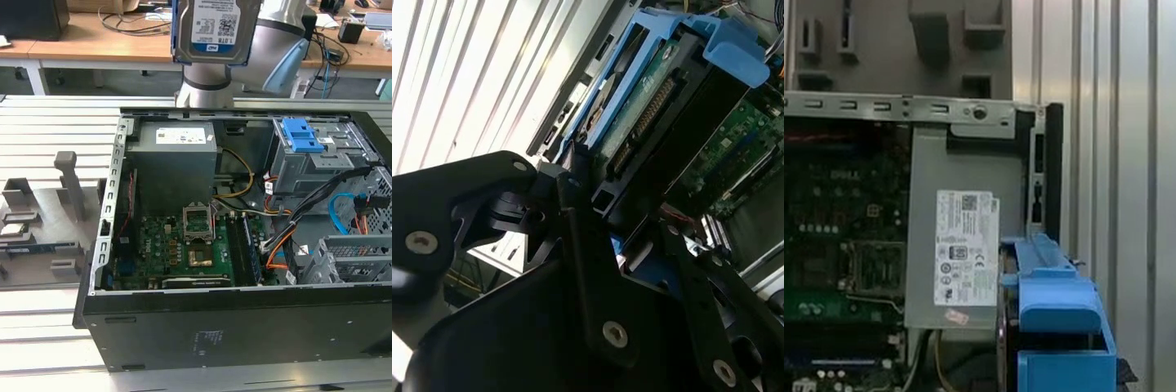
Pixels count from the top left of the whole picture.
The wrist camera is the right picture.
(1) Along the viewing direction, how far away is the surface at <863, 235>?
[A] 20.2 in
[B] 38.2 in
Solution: A
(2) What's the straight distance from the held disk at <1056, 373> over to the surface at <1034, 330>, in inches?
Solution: 0.4 in
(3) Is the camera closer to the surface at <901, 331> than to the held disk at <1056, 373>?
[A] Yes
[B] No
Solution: B
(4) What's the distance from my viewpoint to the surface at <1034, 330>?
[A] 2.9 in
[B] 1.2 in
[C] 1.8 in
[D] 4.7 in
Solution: D
